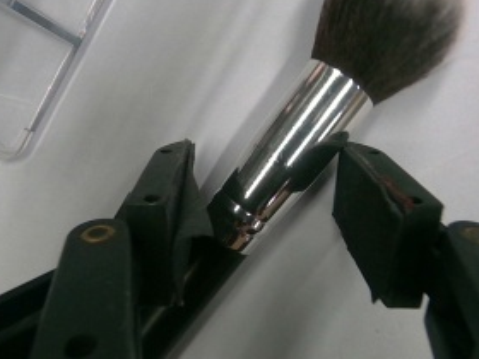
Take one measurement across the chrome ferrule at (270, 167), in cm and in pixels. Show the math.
Real size ≈ 4.7 cm
Edges: (216, 232), (346, 78)
Apparent size = sqrt((346 - 216)^2 + (232 - 78)^2) = 202 px
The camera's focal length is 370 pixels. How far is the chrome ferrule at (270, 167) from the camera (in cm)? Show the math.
Depth = focal length * real size / apparent size = 370 * 4.7 / 202 = 8.6 cm
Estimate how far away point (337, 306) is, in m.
0.107
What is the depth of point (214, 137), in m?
0.109
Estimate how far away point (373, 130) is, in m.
0.106
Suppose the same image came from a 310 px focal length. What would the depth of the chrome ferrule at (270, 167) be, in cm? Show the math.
Depth = focal length * real size / apparent size = 310 * 4.7 / 202 = 7.2 cm
